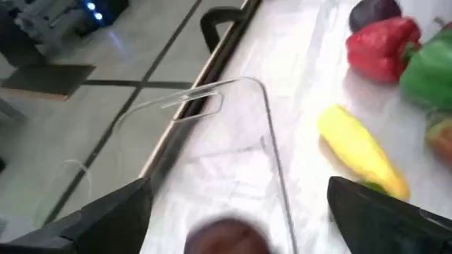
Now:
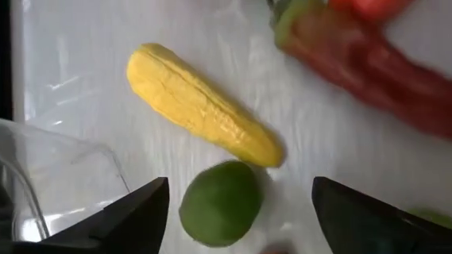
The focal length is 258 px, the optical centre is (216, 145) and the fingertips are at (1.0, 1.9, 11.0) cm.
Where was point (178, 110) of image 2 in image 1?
[347, 146]
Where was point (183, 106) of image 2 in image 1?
[353, 145]
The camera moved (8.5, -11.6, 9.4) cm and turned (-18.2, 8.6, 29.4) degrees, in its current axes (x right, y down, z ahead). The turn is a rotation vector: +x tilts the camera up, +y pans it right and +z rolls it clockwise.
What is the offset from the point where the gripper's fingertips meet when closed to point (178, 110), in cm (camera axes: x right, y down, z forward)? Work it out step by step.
Match in image 1: (347, 146)
Lens distortion: small
Corrected for the turn = (347, 146) rotated by (18.2, -8.6, -29.4) degrees = (274, 9)
Shift in y = 9 − 110 = -101 px
Pixels from centre = 9 − 145 = -136 px
Depth = (focal length × move down − pixels from centre × move ahead) / shift = (258 × (-11.6) − (-136) × 9.4) / (-101) = (-2992.8 − (-1278.4)) / (-101) = -1714.4 / (-101) = 17.0 cm
Right of the camera = (x − centre x) × depth / focal length = (178 − 216) × 17.0 / 258 = -2.5 cm
Down from the camera = (y − centre y) × depth / focal length = (110 − 145) × 17.0 / 258 = -2.3 cm
Offset = (right, down, depth) − fingertips = (-2.5, -2.3, 17.0) − (1.0, 1.9, 11.0) = (-3.5, -4.2, 6.0) cm
Between the fingers? no
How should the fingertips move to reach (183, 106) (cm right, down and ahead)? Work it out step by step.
Match in image 1: (353, 145)
Lens distortion: small
Corrected for the turn = (353, 145) rotated by (18.2, -8.6, -29.4) degrees = (279, 5)
Shift in y = 5 − 106 = -101 px
Pixels from centre = 5 − 145 = -140 px
Depth = (focal length × move down − pixels from centre × move ahead) / shift = (258 × (-11.6) − (-140) × 9.4) / (-101) = (-2992.8 − (-1316)) / (-101) = -1676.8 / (-101) = 16.6 cm
Right of the camera = (x − centre x) × depth / focal length = (183 − 216) × 16.6 / 258 = -2.1 cm
Down from the camera = (y − centre y) × depth / focal length = (106 − 145) × 16.6 / 258 = -2.5 cm
Offset = (right, down, depth) − fingertips = (-2.1, -2.5, 16.6) − (1.0, 1.9, 11.0) = (-3.1, -4.4, 5.6) cm
Between the fingers? no
